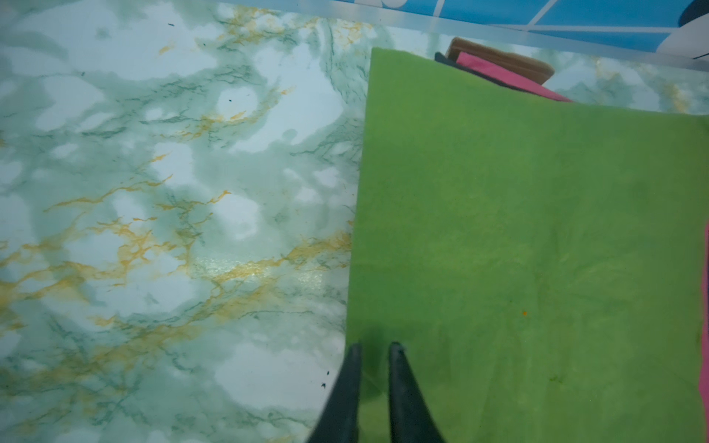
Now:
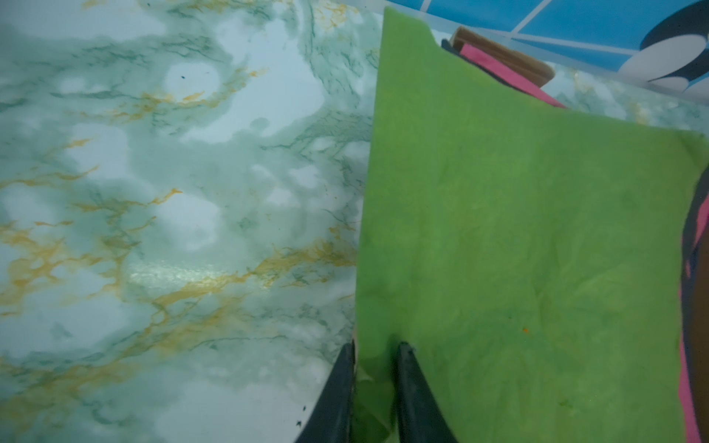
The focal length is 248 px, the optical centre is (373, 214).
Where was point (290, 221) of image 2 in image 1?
[314, 215]
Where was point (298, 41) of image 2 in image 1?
[320, 60]
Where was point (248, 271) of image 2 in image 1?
[282, 257]
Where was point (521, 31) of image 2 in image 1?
[538, 23]
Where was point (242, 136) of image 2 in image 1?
[275, 145]
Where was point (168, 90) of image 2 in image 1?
[219, 112]
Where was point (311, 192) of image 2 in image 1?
[332, 190]
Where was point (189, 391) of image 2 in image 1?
[238, 351]
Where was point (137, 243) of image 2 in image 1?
[200, 233]
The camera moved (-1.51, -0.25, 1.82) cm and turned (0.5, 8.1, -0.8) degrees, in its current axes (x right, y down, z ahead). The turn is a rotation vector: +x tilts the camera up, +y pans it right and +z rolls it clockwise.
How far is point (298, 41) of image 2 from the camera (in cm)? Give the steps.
In image 1: (320, 60)
Lens distortion: small, but non-square pixels can throw off triangulation
Depth by eye: about 15.8 cm
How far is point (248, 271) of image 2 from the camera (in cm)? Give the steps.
In image 1: (282, 257)
Lens distortion: small
With the camera's turn undone = (282, 257) rotated by (-0.5, -8.1, 0.8) degrees = (239, 261)
Disparity in y = 261 - 271 = -10 px
Pixels from centre = 261 - 214 = 47 px
Depth = (focal length * move down - pixels from centre * move ahead) / disparity = (248 * (-0.25) - 47 * 1.82) / (-10) = (-62 - 85.54) / (-10) = -147.54 / (-10) = 14.8 cm
